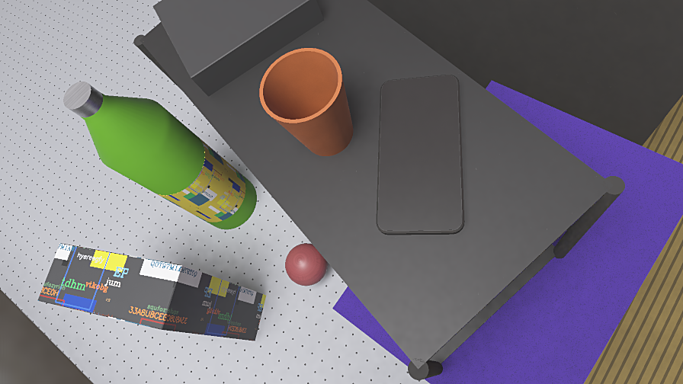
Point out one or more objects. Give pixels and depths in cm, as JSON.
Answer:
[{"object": "box", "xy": [151, 293], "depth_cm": 45.2}, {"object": "cup", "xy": [306, 94], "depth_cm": 41.8}, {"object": "bottle", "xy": [163, 155], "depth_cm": 49.7}, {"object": "phone", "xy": [420, 157], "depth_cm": 40.0}]

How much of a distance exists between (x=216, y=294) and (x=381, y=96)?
28.7 centimetres

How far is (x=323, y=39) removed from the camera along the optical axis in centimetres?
48.1

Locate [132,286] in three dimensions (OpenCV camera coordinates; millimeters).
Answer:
(-208, 94, 460)

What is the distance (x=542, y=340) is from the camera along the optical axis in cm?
54.5

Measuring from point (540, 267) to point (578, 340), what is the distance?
0.091 meters

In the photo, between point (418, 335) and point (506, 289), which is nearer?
point (418, 335)

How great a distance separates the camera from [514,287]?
1.856ft

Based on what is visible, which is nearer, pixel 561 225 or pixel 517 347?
pixel 561 225

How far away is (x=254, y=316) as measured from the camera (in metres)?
0.621

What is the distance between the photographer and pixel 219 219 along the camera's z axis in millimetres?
654

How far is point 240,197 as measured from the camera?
65.6 centimetres

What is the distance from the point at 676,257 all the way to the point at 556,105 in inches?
22.33

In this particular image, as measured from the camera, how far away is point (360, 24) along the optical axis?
476mm

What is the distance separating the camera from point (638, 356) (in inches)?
47.41

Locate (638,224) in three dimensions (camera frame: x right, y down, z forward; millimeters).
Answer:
(361, 39, 562)

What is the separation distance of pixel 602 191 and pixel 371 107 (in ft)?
0.680

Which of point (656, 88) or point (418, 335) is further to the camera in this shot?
point (656, 88)
